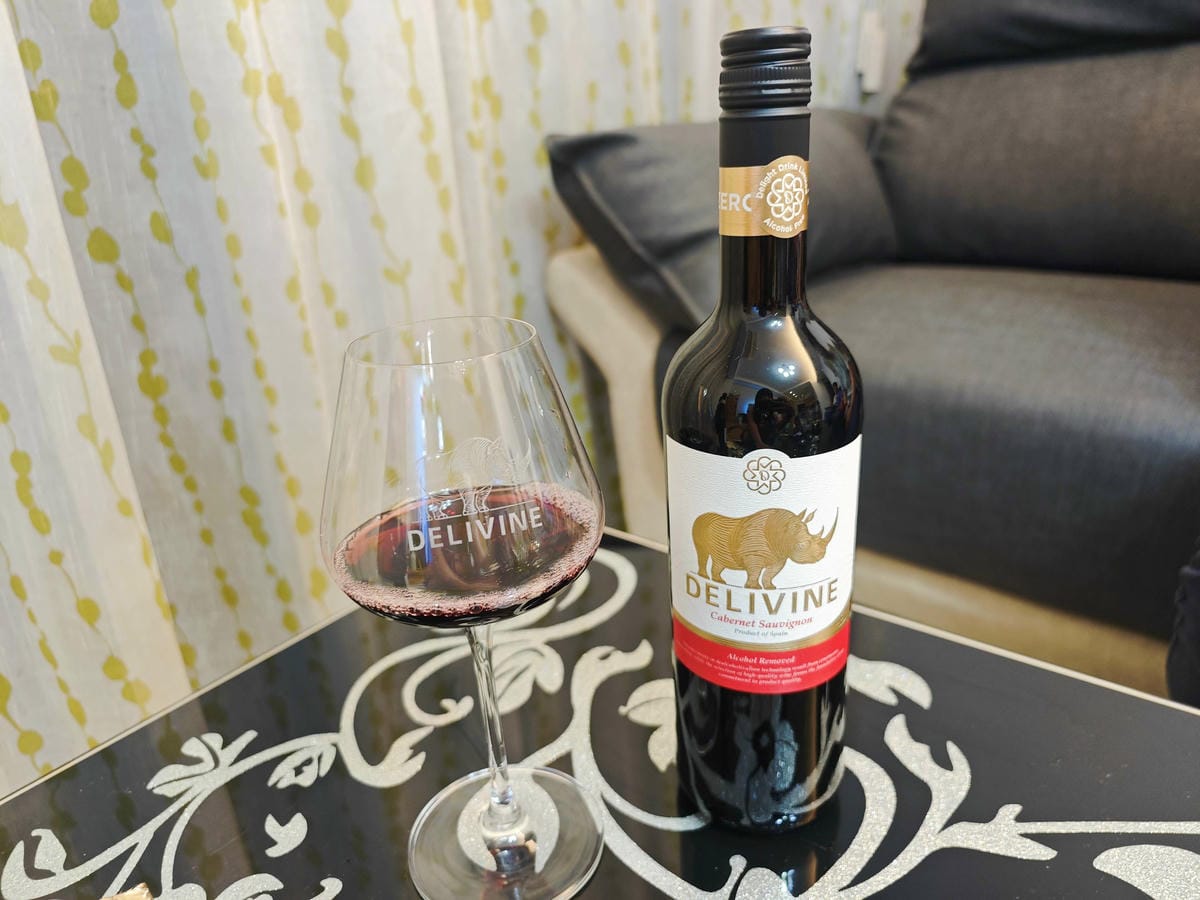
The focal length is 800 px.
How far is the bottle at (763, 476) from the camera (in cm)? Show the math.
Edge pixels: (763, 30), (758, 832)
Real size ≈ 31.4 cm
Size in pixels = √((763 - 758)² + (832 - 30)²) = 802 px
Depth = focal length × real size / size in pixels = 800 × 31.4 / 802 = 31.3 cm
